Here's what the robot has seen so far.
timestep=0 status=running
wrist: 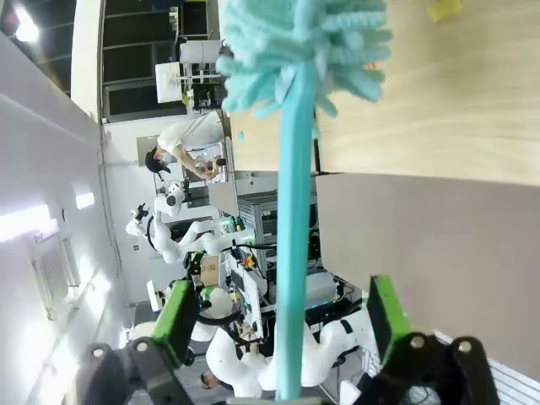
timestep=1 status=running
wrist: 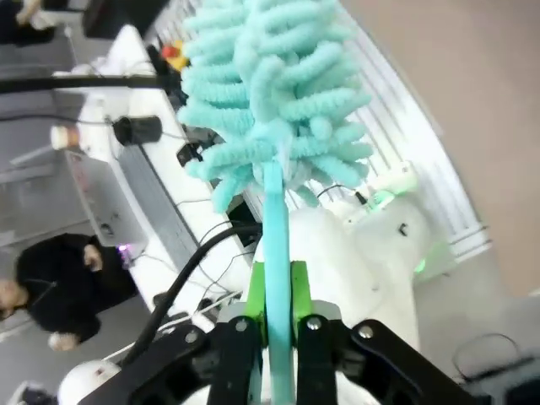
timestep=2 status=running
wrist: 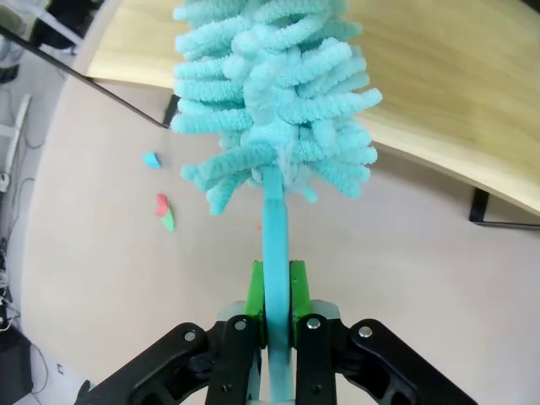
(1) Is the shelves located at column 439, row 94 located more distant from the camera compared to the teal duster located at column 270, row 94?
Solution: yes
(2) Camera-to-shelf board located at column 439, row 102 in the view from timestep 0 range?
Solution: about 0.19 meters
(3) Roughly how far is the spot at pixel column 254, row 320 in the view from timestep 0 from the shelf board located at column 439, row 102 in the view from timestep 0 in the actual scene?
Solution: about 2.56 meters
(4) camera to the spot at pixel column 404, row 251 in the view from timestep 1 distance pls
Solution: about 0.42 meters
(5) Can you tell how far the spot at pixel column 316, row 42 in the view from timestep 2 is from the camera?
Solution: about 0.09 meters
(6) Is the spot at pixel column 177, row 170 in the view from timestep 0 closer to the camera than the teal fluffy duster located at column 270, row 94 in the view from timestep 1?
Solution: no
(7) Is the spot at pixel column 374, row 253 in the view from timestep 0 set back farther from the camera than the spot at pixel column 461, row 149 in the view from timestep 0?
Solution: yes
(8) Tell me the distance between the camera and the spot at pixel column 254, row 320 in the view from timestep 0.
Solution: about 2.51 meters
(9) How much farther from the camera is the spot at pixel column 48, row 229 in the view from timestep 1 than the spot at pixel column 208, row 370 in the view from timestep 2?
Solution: 2.09 meters
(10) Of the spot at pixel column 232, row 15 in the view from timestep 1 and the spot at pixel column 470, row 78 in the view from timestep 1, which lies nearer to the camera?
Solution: the spot at pixel column 232, row 15 in the view from timestep 1
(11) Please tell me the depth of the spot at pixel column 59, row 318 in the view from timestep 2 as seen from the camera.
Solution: about 0.37 meters
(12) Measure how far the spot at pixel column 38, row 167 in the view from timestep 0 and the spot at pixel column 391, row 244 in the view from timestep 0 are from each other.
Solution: about 3.30 meters
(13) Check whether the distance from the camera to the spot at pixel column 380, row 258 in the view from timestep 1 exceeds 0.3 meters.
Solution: yes
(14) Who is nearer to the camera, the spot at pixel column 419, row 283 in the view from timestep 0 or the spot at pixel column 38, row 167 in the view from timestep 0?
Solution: the spot at pixel column 419, row 283 in the view from timestep 0
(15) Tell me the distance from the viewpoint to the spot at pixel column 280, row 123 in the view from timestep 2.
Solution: about 0.09 meters
